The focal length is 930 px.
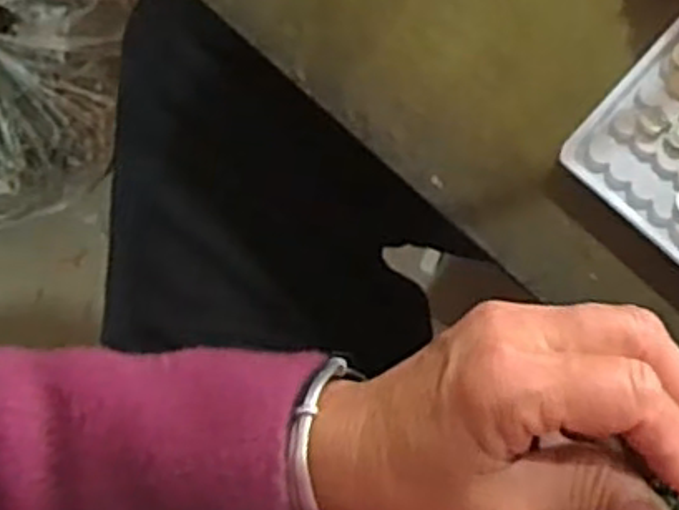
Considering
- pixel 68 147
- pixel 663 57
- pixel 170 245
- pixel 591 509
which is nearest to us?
pixel 591 509

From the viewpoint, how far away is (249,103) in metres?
0.533

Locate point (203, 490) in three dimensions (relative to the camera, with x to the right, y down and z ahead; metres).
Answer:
(-0.043, 0.076, 0.315)

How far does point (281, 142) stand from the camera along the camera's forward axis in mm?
549

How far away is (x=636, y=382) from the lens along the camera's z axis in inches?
11.05

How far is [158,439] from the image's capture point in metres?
0.325

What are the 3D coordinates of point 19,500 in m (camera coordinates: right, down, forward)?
(-0.102, 0.079, 0.326)

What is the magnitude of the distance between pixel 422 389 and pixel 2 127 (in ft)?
2.911

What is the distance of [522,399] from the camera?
27.9 cm

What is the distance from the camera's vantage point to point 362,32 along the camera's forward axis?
0.419 m

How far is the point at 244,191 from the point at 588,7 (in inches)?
9.21

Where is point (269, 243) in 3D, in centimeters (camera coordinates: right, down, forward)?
(-4.0, -0.7, 56.0)

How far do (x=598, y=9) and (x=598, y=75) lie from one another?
0.101ft

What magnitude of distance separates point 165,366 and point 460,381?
0.122 m

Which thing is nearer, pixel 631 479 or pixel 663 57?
pixel 631 479

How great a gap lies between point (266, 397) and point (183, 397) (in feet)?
0.096

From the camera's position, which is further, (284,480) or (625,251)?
(625,251)

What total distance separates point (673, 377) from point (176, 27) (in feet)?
1.129

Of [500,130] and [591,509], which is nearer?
[591,509]

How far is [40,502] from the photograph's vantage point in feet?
1.067

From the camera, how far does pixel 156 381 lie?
13.70 inches

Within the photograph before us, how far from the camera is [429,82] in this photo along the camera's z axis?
16.14 inches

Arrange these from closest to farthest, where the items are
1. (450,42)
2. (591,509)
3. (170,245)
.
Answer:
(591,509), (450,42), (170,245)
